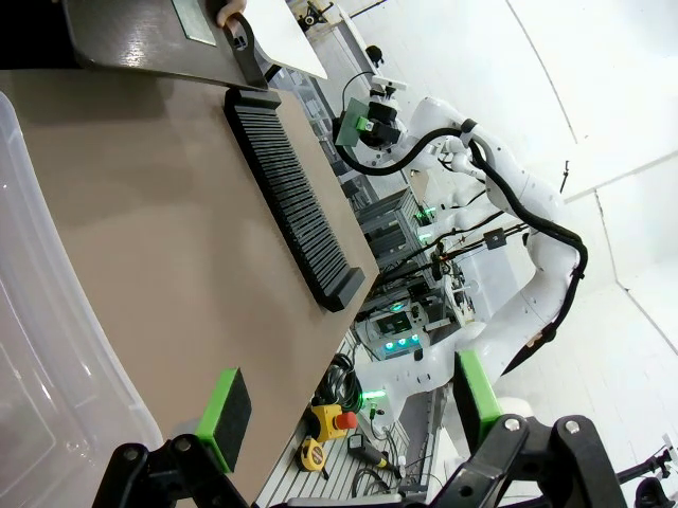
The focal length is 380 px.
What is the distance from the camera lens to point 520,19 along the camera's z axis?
10.227 feet

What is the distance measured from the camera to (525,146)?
3677 mm

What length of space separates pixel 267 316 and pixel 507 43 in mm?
4017

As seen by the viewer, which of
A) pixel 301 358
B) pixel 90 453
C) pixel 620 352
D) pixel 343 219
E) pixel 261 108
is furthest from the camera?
pixel 620 352

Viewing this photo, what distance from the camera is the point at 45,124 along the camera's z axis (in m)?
0.32

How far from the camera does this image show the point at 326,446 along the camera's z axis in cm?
80.7

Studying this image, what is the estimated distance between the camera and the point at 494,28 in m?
3.25

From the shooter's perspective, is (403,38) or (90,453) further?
(403,38)

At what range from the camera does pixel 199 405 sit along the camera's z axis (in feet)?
1.32

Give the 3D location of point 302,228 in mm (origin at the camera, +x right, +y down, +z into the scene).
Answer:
(-72, -62, 754)

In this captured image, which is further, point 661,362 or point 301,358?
point 661,362

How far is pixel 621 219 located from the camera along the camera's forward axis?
360.6 centimetres

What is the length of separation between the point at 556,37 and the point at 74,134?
4329 mm

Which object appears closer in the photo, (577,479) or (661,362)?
(577,479)

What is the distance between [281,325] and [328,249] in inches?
10.14

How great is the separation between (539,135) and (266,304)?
13.131 feet

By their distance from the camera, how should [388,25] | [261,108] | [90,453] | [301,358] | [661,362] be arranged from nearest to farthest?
1. [90,453]
2. [301,358]
3. [261,108]
4. [661,362]
5. [388,25]

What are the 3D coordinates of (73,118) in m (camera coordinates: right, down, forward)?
(-0.317, -0.169, 0.359)

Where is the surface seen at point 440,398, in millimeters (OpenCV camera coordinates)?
(1181, 1622, 4183)

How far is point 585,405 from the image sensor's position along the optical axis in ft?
8.82

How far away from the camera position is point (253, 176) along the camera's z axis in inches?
27.43

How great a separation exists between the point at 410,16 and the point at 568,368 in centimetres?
398.6

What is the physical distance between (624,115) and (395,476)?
4.25 metres
